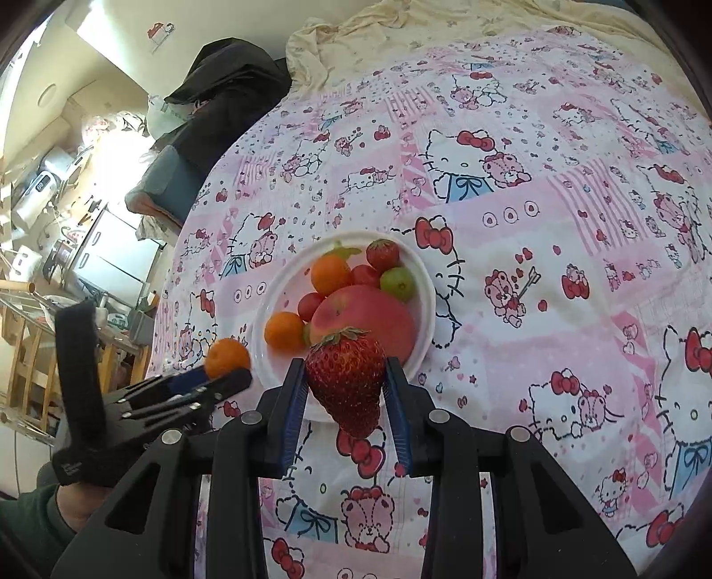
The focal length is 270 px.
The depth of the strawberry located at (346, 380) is 10.4 cm.
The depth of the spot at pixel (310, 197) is 38.4 cm.
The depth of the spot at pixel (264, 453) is 6.5 cm.
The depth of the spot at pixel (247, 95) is 81.9 cm.
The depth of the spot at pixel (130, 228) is 201.4 cm.
